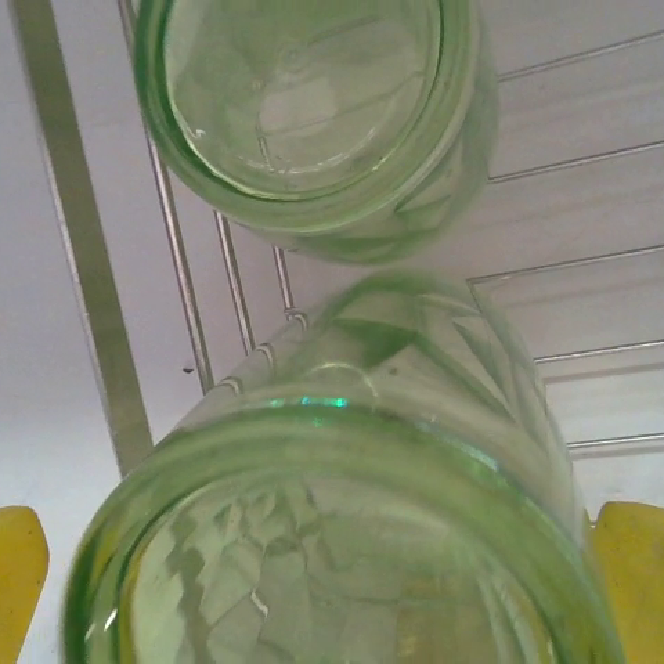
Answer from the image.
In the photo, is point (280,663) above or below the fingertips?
below
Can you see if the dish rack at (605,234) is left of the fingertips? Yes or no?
no
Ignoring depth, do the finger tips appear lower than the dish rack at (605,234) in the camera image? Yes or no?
yes
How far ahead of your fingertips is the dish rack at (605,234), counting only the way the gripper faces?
116 mm
